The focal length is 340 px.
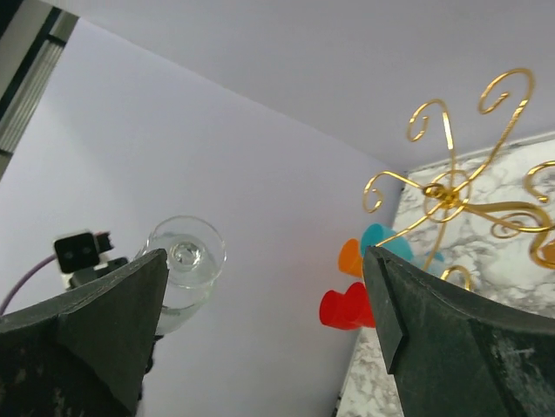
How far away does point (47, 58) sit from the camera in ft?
8.463

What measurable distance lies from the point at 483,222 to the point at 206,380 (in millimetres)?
723

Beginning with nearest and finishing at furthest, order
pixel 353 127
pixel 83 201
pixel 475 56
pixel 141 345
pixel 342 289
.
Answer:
pixel 141 345
pixel 475 56
pixel 83 201
pixel 353 127
pixel 342 289

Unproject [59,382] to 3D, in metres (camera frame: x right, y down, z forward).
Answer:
(-0.049, 0.039, 0.076)

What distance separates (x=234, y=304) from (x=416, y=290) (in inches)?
31.94

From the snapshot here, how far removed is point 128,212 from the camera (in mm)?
802

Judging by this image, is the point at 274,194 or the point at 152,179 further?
the point at 274,194

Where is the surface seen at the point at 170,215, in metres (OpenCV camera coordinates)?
(-0.260, 0.016, 0.830)

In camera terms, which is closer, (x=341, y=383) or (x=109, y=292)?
(x=109, y=292)

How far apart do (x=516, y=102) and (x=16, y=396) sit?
0.744 m

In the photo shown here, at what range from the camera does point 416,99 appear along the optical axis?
0.686m

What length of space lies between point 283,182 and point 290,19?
0.420 m

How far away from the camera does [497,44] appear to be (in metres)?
0.498

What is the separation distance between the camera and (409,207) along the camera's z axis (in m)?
0.924

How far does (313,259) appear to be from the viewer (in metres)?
0.934

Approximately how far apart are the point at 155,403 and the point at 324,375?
433 mm

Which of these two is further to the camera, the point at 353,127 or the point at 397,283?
the point at 353,127

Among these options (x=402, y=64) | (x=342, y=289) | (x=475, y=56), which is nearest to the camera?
(x=475, y=56)

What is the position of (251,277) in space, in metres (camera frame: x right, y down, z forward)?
(-0.067, 0.178, 0.879)

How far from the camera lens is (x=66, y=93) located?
782 millimetres

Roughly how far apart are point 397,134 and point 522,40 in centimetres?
37.7

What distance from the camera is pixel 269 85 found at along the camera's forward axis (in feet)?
2.718

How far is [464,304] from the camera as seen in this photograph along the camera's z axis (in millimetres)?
81
